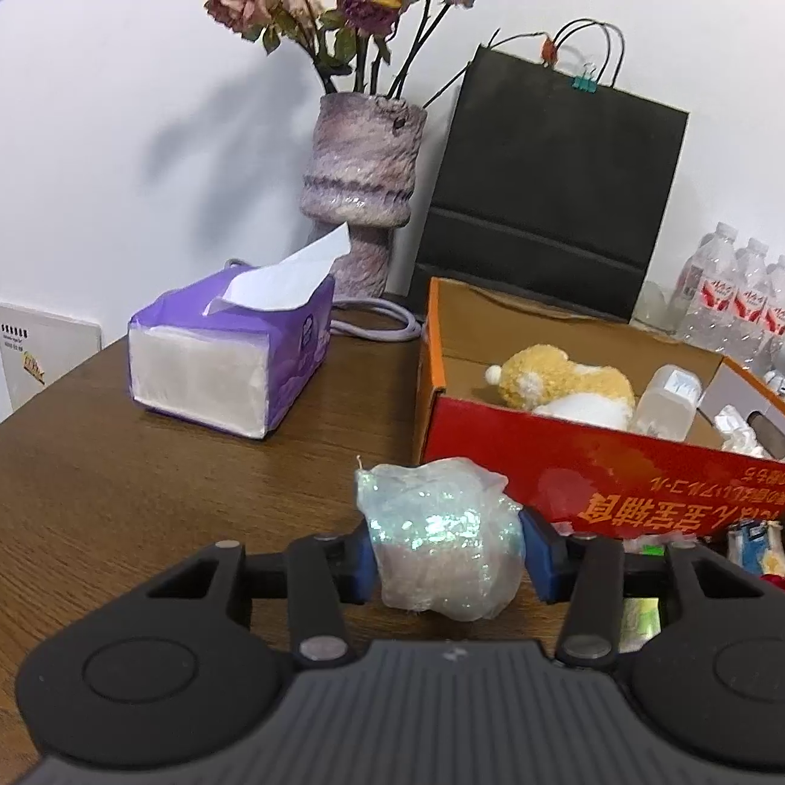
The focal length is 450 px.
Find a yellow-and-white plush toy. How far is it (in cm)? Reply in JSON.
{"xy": [538, 380], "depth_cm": 30.9}
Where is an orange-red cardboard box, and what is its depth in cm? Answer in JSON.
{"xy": [615, 483], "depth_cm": 21.2}
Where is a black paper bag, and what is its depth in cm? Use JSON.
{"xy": [551, 192], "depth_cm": 43.4}
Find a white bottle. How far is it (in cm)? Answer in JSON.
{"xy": [689, 279], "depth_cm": 54.7}
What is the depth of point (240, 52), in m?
0.434
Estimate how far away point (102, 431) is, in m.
0.207
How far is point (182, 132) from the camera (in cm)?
48.5
